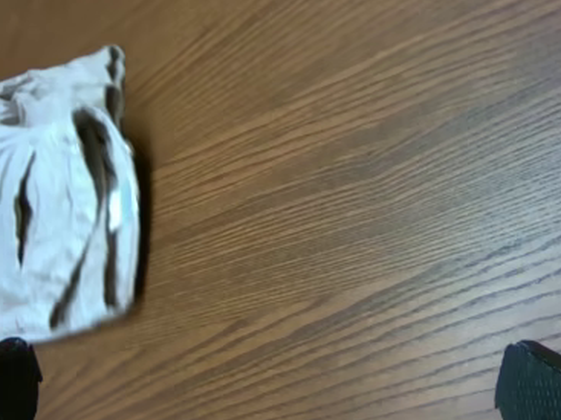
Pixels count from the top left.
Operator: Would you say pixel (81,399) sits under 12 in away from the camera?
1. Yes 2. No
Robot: 2
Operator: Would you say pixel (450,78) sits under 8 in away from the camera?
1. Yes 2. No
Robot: 2
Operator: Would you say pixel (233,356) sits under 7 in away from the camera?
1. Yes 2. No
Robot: 2
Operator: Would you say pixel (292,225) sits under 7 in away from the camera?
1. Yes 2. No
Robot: 2
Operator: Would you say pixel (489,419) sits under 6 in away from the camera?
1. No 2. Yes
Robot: 1
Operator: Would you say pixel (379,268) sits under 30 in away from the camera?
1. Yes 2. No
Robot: 1
